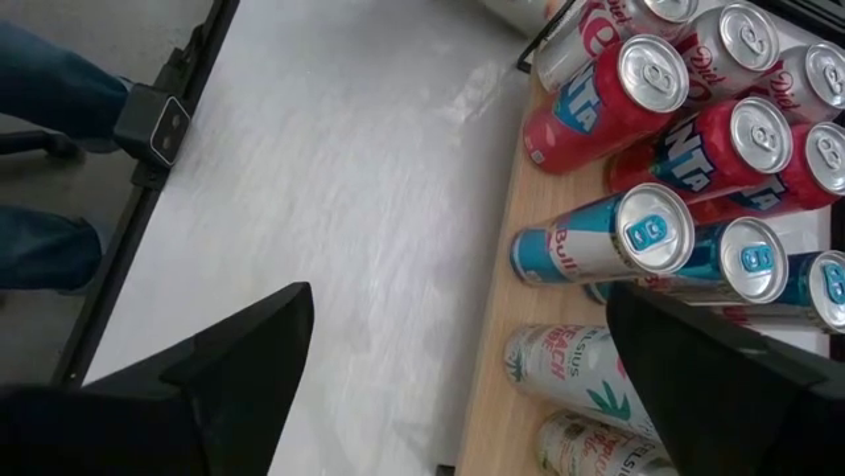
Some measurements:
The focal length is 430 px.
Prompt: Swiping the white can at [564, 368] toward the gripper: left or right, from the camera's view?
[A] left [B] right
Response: [A]

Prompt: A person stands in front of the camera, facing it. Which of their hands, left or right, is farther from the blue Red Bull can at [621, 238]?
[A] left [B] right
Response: [B]

